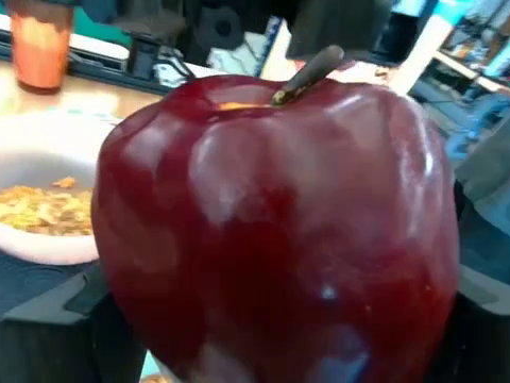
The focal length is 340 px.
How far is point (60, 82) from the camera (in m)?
0.51
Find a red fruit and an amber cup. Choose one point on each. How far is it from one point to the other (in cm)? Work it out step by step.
Red fruit: pixel (274, 213), depth: about 5.5 cm
Amber cup: pixel (40, 19), depth: about 43.6 cm
Difference in the image plane: about 32.3 cm
Depth difference = 43.6 - 5.5 = 38.1 cm
Total distance = sqrt(difference in the image plane^2 + depth difference^2) = sqrt(32.3^2 + 38.1^2) = 49.9 cm
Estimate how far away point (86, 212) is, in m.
0.32
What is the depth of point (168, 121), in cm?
6.5
